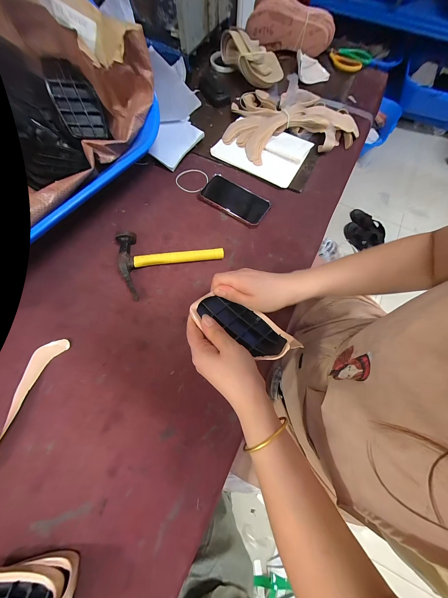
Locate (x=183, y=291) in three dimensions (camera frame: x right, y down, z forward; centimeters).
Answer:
(-7.7, -1.5, 39.1)

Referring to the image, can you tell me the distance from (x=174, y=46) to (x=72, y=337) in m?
0.74

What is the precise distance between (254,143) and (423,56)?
6.772 ft

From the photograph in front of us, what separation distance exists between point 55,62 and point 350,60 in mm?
767

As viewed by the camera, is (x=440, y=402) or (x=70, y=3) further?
(x=70, y=3)

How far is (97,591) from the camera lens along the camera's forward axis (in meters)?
0.26

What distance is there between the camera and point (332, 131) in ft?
1.64

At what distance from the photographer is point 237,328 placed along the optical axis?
289mm

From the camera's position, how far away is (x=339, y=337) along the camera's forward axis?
13.57 inches

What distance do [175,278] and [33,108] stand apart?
0.46m

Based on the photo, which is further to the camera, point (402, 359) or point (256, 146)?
point (256, 146)

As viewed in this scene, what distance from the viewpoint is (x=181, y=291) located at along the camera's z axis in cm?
39.0

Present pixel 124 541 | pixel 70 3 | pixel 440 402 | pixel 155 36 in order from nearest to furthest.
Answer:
pixel 440 402 → pixel 124 541 → pixel 70 3 → pixel 155 36

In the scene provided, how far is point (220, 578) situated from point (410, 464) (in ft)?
2.70

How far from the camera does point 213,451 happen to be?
1.022 ft

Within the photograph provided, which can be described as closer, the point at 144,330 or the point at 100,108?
the point at 144,330

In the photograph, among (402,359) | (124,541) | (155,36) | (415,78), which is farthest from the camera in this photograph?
(415,78)

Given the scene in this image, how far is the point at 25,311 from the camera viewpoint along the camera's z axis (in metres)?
0.36

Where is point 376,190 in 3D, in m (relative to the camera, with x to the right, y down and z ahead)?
(1.008, -0.712, 1.374)

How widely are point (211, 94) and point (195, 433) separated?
0.78 meters

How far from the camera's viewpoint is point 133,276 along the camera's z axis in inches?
16.03

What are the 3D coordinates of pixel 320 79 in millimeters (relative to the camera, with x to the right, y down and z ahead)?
(277, -629, 596)

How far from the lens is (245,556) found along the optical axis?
66.2 cm
